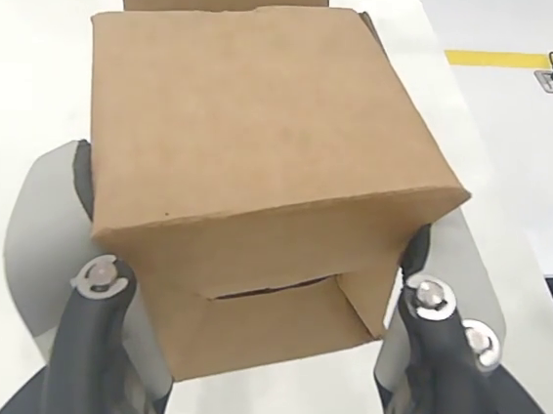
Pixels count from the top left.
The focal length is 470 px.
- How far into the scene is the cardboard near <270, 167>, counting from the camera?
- 3.9 in.
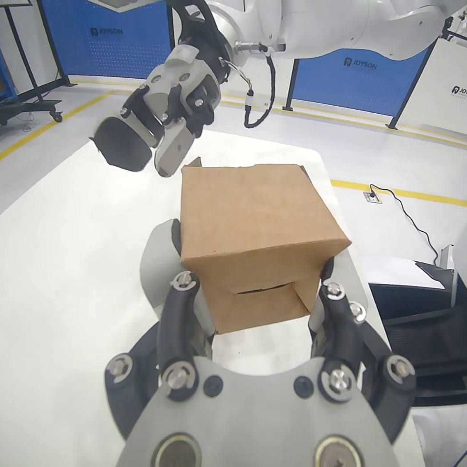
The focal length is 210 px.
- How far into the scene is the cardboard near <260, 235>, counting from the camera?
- 3.8 in.
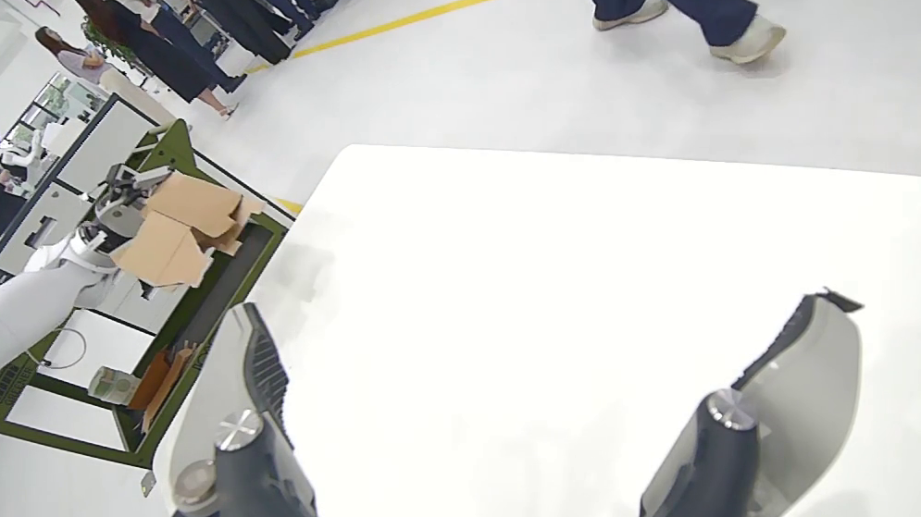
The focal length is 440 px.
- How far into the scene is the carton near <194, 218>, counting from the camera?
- 22.2 in.
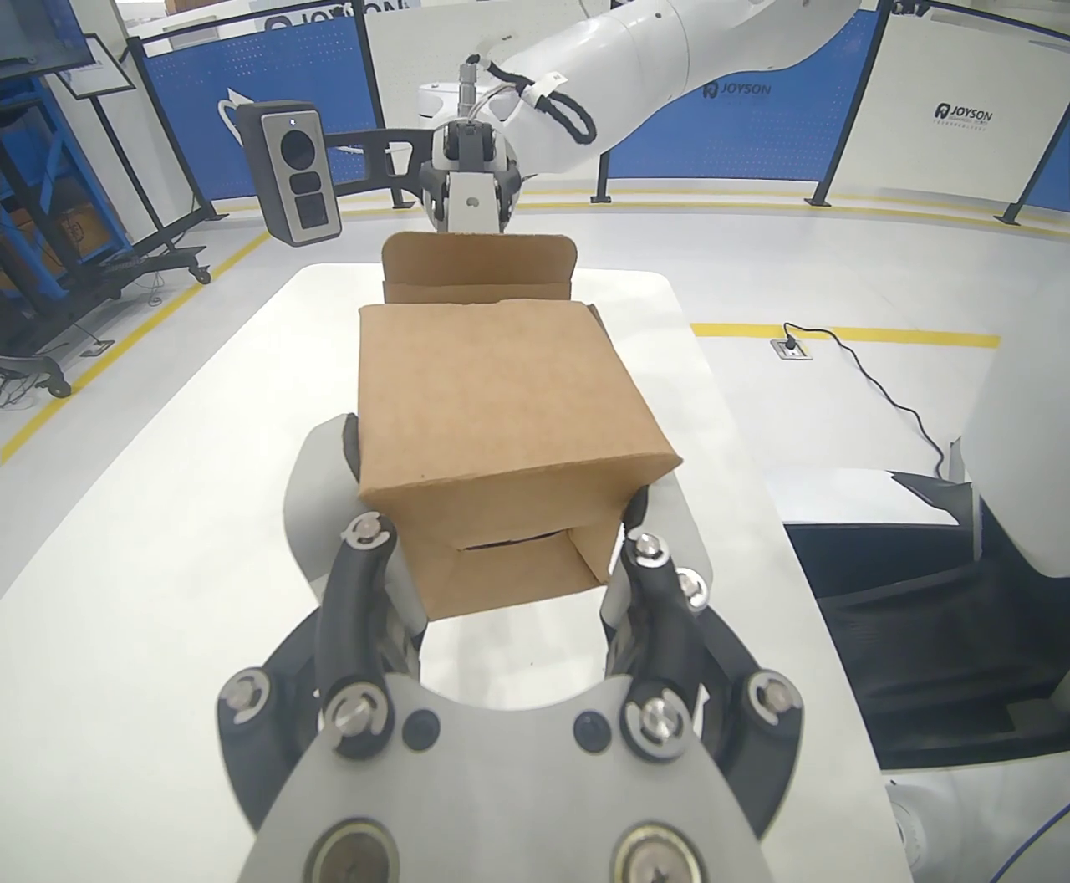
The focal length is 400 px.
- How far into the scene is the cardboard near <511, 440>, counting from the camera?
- 3.9 in.
